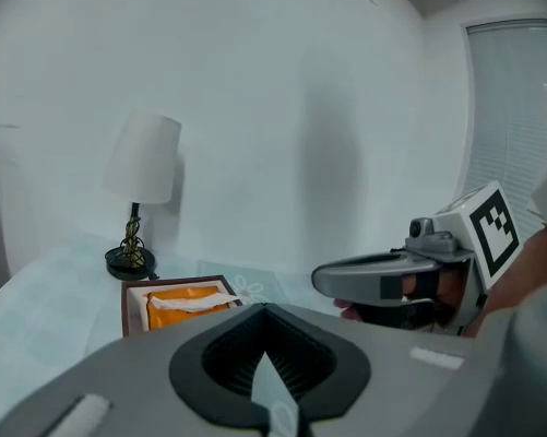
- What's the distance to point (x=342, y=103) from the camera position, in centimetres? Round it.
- 50 cm
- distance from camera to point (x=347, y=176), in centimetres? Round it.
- 60 cm
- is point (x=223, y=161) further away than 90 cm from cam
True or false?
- false
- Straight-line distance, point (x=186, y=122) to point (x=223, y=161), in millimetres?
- 149 mm
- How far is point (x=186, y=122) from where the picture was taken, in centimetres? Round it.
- 38 cm
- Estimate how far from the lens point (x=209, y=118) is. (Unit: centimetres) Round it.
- 40 cm
